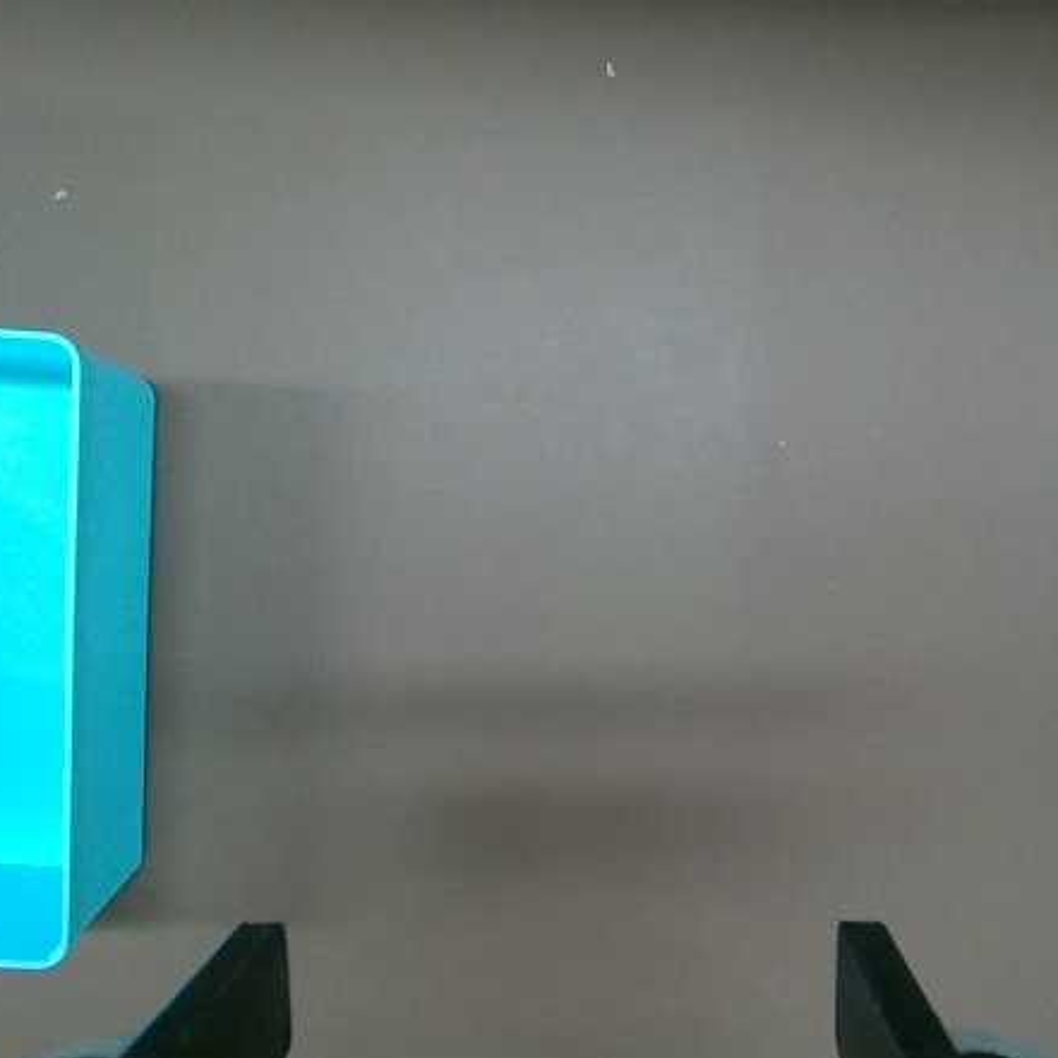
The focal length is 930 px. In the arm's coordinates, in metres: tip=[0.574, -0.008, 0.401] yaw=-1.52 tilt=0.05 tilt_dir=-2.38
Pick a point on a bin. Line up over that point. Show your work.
Bin: pixel (113, 648)
Going straight down, the gripper lands at: (586, 605)
Offset right in the image ≈ -0.257 m
Offset up in the image ≈ -0.008 m
Image right, in the arm's axes = (cos(yaw), sin(yaw)) = (cos(-1.52), sin(-1.52)) = (0.051, -0.999)
Image up, in the arm's axes = (-sin(yaw), cos(yaw)) = (0.999, 0.051)
Move = offset right * image right + offset up * image up = -0.257 * (0.051, -0.999) + (-0.008) * (0.999, 0.051) = (-0.021, 0.256) m
New position = tip + move = (0.574, -0.008) + (-0.021, 0.256) = (0.553, 0.248) m
Distance to move = sqrt((-0.021)^2 + 0.256^2) = 0.257 m
Lined up to begin with (within 0.02 m)? 0.257 >= 0.02, so no
